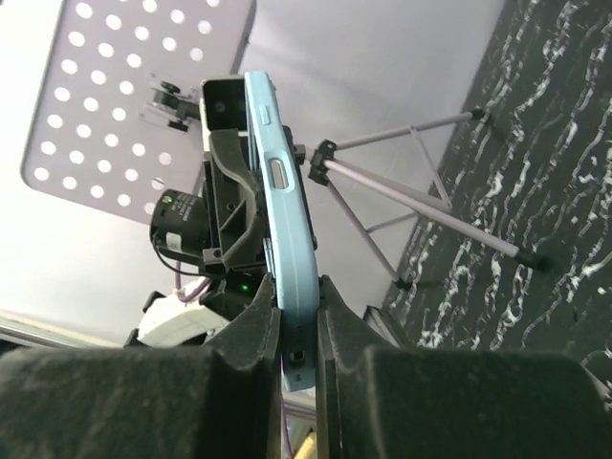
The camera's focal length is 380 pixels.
Work out how far the point at (151,127) is from the camera's viewpoint. [inches] Roughly is fine. Answer: around 23 inches
How far apart are the point at (120,373) and the point at (379,25) in real space, point to point (inches)? Roughly is fine. Answer: around 35 inches
I'd like the distance from the camera to the point at (356,76). [inches] Roughly is fine. Answer: around 31 inches
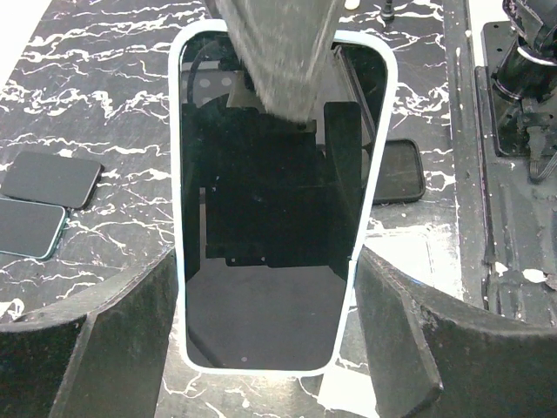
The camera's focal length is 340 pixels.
Work out how far the point at (297,42) is from the camera's viewpoint. [inches] Roughly is fine. Answer: around 4 inches
How far apart are the point at (520,314) and the point at (178,72) in real space, point to point (inches)? Roughly is fine. Answer: around 14 inches
I'd like the distance from the camera to the point at (520,314). [inches] Roughly is fine. Answer: around 12 inches
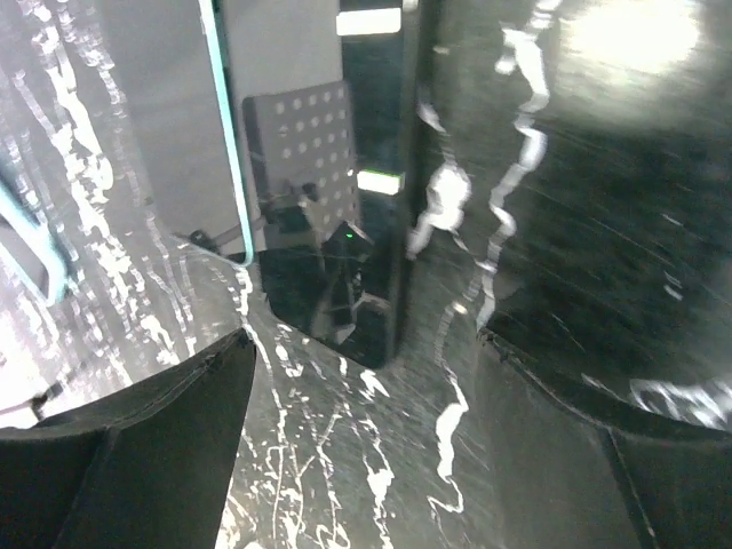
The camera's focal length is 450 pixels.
Work out how far the point at (494,238) is from the camera's viewpoint. [inches] Roughly is fine. Answer: around 5 inches
How far apart are the point at (494,238) and the point at (469,311) in real space, point to point (inches)? Roughly is fine. Answer: around 1 inch
I'd like the distance from the camera to the point at (22,240). [inches] Roughly is fine. Answer: around 15 inches
